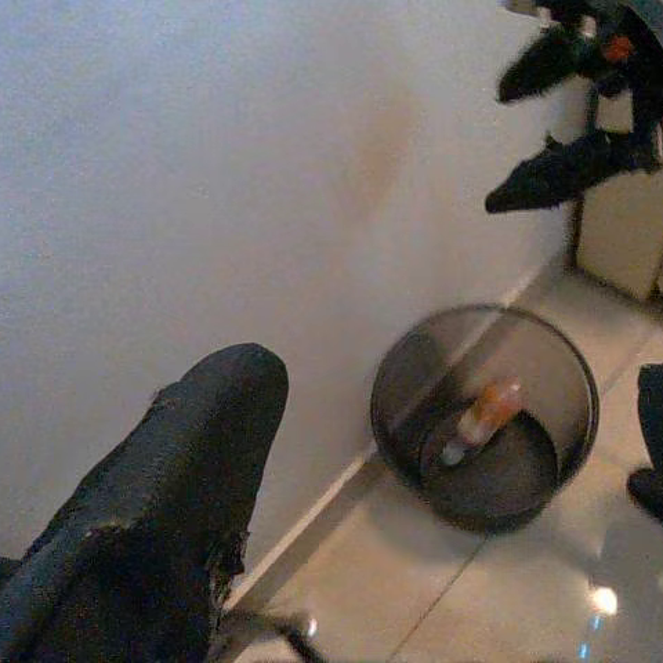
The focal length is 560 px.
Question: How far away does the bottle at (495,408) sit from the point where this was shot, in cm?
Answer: 81.5

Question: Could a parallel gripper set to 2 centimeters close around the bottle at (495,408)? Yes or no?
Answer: no

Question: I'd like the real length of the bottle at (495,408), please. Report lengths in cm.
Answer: 16.3

